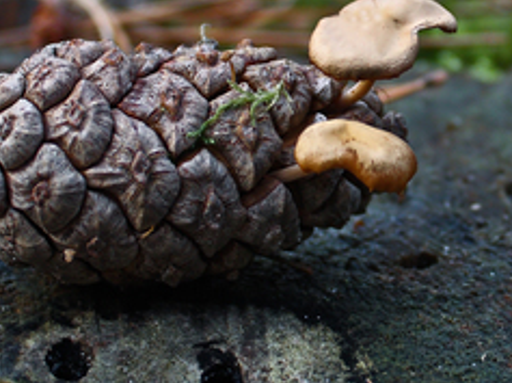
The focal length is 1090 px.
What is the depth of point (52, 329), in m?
0.20
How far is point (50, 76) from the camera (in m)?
0.19
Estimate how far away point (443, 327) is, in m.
0.20
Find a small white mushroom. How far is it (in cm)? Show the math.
Position in the image: (374, 37)
Edges: (318, 68), (439, 5)
Size in pixels = sqrt((439 - 318)^2 + (68 - 5)^2) = 136 px
Real size: about 2.3 cm
Distance from the camera = focal length * real size / size in pixels = 1090 * 2.3 / 136 = 18.4 cm
